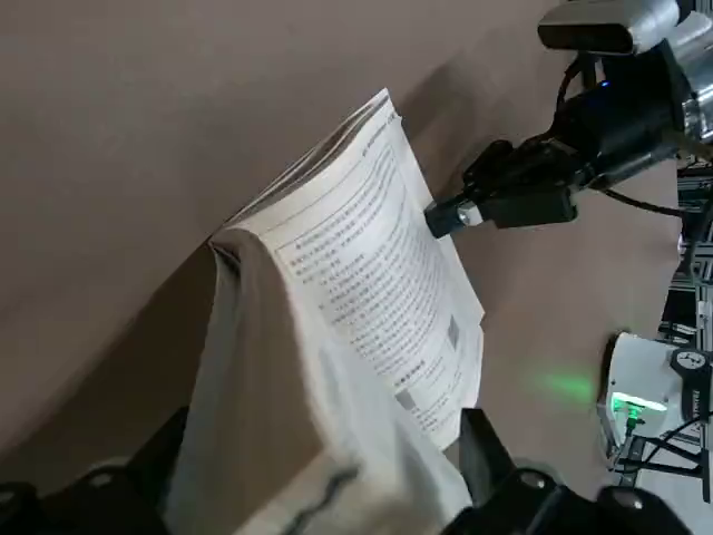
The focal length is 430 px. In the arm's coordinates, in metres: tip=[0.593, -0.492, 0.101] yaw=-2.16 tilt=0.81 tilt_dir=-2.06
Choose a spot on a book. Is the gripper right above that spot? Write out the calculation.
Book: pixel (338, 378)
Where the gripper would land: (335, 413)
Error right in the picture ≈ -0.004 m
Error up in the picture ≈ 0.014 m
Picture right, in the arm's axes = (cos(yaw), sin(yaw)) = (cos(-2.16), sin(-2.16)) = (-0.556, -0.831)
Picture up, in the arm's axes = (-sin(yaw), cos(yaw)) = (0.831, -0.556)
Move = error right · picture right + error up · picture up = -0.004 · (-0.556, -0.831) + 0.014 · (0.831, -0.556) = (0.014, -0.004) m
Target = tip + move = (0.593, -0.492) + (0.014, -0.004) = (0.607, -0.496) m
Distance to move = √(0.014² + (-0.004)²) = 0.015 m
Lined up (within 0.02 m)? 0.015 < 0.02, so yes
